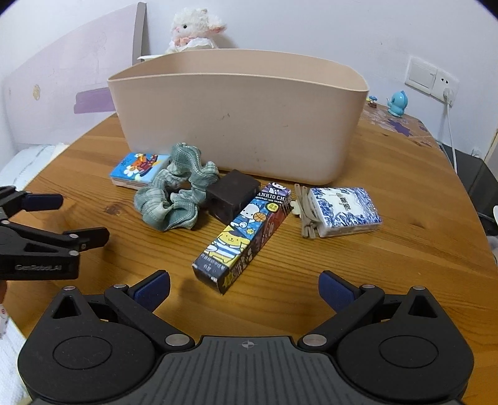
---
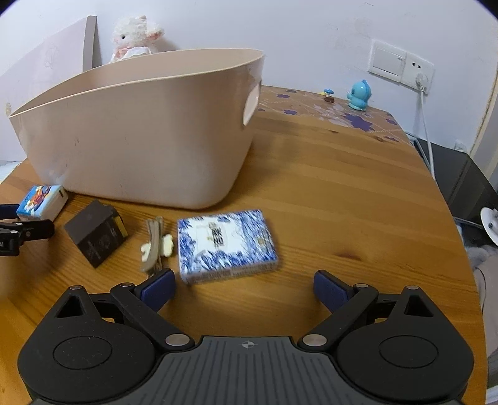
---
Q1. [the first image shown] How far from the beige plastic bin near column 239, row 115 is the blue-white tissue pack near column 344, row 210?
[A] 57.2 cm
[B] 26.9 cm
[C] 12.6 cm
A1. C

